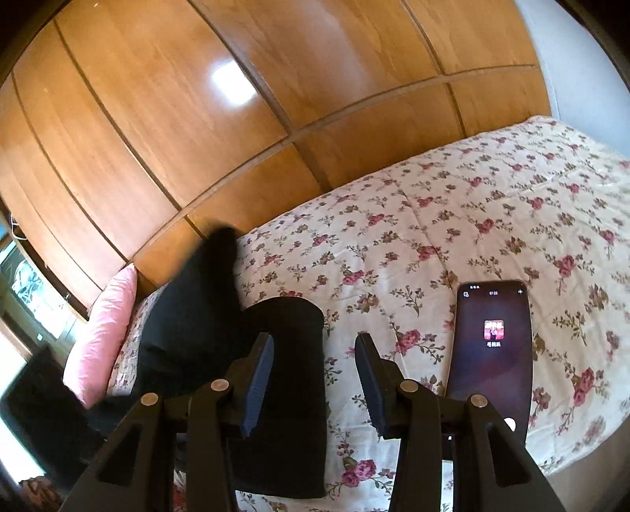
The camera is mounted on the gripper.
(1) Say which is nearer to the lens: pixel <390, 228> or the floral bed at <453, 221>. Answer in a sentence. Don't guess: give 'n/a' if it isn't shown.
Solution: The floral bed at <453, 221> sits closer.
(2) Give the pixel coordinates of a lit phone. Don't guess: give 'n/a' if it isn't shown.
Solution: <492, 343>
